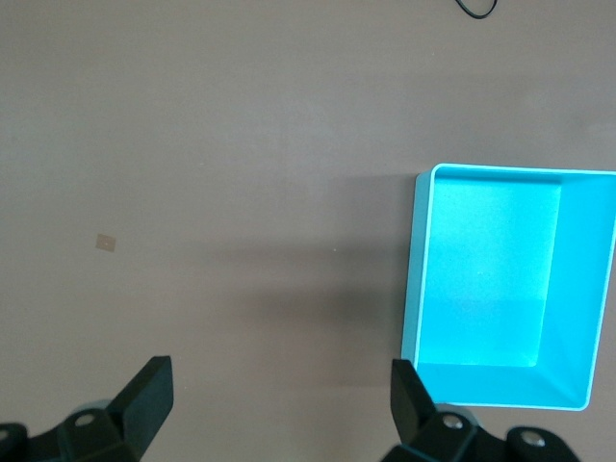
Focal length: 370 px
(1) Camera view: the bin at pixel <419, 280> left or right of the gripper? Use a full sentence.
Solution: In the photo, the bin at pixel <419, 280> is found to the right of the gripper.
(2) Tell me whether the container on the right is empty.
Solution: Yes, the container is empty.
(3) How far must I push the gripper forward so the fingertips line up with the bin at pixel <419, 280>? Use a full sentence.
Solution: Along the tool axis, the bin at pixel <419, 280> sits beyond the tool tip by 337mm.
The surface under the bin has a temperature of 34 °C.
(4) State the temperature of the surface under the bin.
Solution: The surface under the bin is at 34 °C.
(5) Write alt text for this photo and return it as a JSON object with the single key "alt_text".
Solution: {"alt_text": "Robot gripper's view of an empty bright blue bin on a plain greyish surface"}
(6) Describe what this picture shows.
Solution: An empty bright blue rectangular bin sits on a plain greyish surface, with two black gripper fingers reaching in from the bottom edge and a bit of dark cable at the top.
